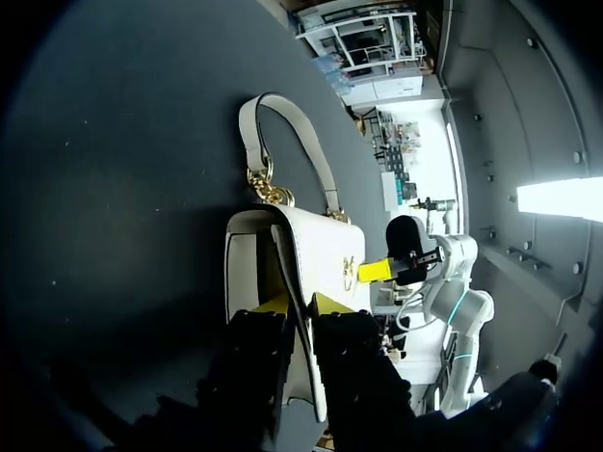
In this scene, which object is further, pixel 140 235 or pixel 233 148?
pixel 233 148

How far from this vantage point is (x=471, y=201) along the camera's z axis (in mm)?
4095

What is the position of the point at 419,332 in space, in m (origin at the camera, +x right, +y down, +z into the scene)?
(3.595, 3.288, 4.847)

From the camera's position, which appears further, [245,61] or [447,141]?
[447,141]

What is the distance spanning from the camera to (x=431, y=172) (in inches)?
191.18

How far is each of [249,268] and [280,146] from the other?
0.411ft

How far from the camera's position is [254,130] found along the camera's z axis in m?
0.126

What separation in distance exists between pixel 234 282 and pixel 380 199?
1.198 metres

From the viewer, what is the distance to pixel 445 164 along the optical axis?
4.621 m

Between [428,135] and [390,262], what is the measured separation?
20.768 feet

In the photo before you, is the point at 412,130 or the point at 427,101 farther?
the point at 412,130

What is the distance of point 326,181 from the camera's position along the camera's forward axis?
0.853ft

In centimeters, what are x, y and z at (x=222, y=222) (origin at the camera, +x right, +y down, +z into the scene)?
(-4.9, -0.2, 12.1)

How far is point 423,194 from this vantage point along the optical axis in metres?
4.989

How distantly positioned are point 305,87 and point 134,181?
273mm

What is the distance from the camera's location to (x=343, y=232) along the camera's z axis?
17.5cm

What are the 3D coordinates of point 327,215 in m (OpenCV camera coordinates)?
(0.036, -0.014, 0.273)

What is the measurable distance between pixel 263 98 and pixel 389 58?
4.565 m

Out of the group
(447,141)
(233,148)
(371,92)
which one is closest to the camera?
(233,148)

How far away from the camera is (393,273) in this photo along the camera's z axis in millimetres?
259

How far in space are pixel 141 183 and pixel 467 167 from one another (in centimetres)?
619.6

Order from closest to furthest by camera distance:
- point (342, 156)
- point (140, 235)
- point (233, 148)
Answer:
1. point (140, 235)
2. point (233, 148)
3. point (342, 156)

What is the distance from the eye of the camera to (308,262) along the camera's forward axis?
0.112 metres
